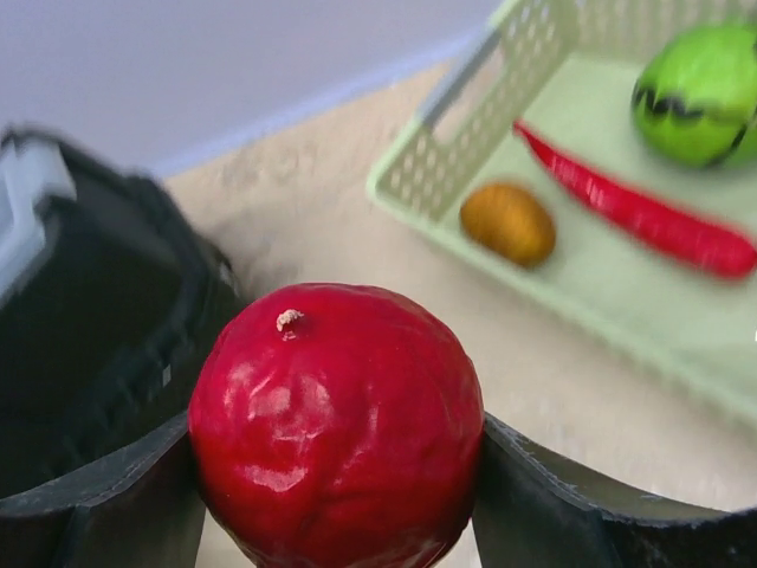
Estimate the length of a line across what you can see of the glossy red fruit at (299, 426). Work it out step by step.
Actual span: about 6.1 cm
Edge pixels: (189, 426), (481, 426)
Span in pixels = 481 - 189 = 292 px
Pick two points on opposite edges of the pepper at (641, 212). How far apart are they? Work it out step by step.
Actual span: about 14.6 cm
Edge pixels: (539, 161), (754, 268)
Span in pixels = sqrt((754 - 539)^2 + (268 - 161)^2) = 240 px
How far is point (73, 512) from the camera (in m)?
0.064
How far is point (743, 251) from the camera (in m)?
0.265
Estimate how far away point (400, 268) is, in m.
0.410
